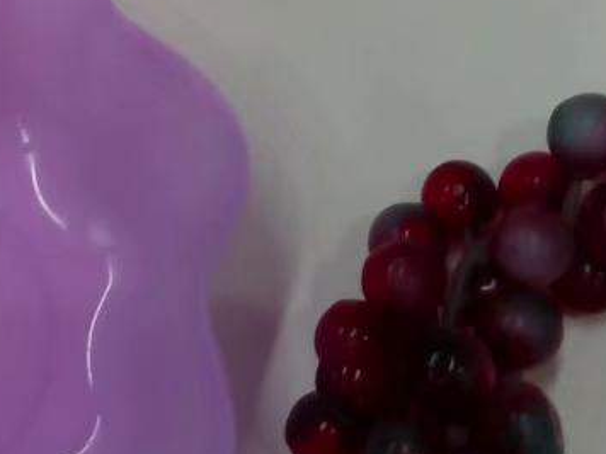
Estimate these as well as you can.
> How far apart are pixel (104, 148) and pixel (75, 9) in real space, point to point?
Somewhere around 39 mm.
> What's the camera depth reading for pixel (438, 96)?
Roughly 301 mm from the viewpoint.
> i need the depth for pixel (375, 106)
Its depth is about 303 mm.
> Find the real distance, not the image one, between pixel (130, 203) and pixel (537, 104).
Around 119 mm, point to point.
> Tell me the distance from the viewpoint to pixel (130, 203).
The depth is 290 mm.
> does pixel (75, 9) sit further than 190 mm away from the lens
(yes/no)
yes
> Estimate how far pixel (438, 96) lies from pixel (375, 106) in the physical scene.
Roughly 18 mm.
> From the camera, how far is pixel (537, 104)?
I'd say 298 mm.
